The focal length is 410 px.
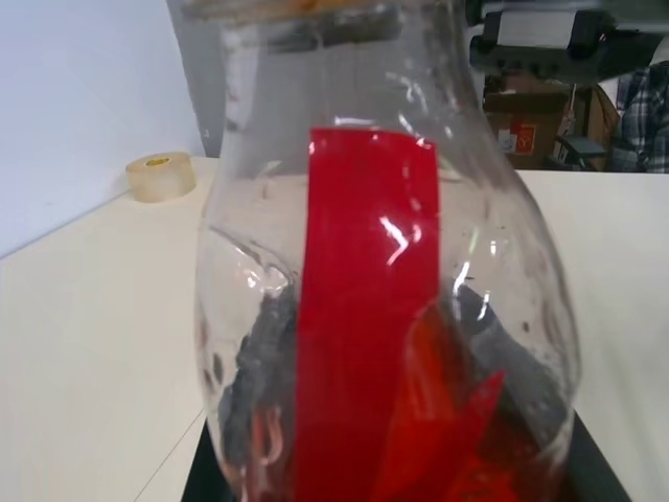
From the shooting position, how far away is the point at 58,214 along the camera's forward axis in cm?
61.2

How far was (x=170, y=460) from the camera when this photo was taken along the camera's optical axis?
0.274m

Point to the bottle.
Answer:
(367, 314)

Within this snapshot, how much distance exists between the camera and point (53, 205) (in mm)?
606

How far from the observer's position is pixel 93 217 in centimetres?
66.5

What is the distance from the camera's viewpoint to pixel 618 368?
0.314 m

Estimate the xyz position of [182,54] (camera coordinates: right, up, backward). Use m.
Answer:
(-0.292, 0.381, -0.784)

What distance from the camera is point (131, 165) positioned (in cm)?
68.2

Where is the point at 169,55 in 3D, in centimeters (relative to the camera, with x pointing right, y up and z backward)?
(-30.5, 36.4, -75.4)

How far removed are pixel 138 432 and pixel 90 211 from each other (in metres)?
0.491

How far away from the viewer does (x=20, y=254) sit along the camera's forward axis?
22.69 inches

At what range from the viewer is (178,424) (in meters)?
0.301

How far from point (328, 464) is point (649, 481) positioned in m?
0.295
